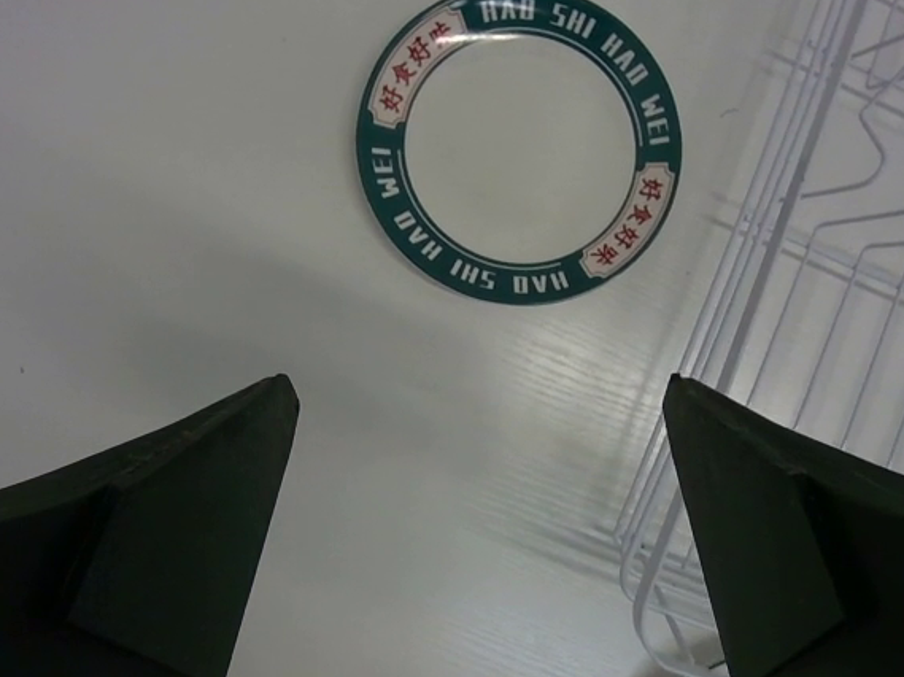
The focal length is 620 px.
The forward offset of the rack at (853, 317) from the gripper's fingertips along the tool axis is 156 mm.
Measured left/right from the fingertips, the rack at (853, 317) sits 219 mm right.
